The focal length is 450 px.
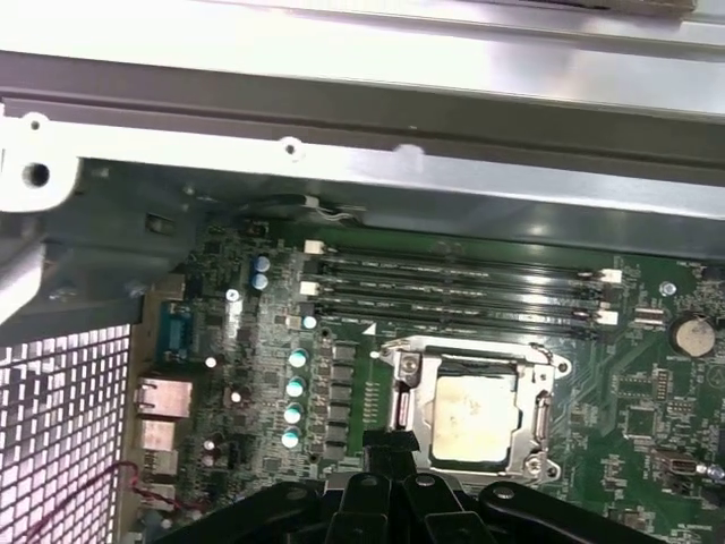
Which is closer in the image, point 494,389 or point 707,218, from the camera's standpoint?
point 707,218

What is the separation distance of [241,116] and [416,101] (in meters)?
0.034

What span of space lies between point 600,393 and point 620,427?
2.1cm

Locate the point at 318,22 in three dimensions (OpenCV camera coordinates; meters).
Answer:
(-0.026, -0.152, 0.264)

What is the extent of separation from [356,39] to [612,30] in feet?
0.503

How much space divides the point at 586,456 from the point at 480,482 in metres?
0.060

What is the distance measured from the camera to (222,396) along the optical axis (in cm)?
23.8

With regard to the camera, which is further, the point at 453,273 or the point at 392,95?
the point at 453,273

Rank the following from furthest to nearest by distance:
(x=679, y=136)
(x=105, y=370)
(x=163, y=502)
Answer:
(x=163, y=502) → (x=105, y=370) → (x=679, y=136)

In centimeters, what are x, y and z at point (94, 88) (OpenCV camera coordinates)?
(-5.2, -3.7, 8.7)

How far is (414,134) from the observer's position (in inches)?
3.45

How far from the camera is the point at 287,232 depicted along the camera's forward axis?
0.239m

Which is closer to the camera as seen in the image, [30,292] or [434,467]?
[30,292]

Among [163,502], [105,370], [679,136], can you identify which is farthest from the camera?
[163,502]

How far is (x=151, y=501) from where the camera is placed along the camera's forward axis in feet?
0.732

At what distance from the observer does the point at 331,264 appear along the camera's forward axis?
0.231m

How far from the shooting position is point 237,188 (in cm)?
16.9

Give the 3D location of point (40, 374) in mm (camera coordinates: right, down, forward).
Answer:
(-105, 32, 145)

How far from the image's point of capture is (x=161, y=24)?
0.255m

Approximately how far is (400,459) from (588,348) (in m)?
0.154

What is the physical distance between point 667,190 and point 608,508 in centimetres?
22.0

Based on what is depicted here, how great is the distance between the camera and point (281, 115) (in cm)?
8.7

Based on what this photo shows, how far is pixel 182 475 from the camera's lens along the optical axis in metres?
0.235
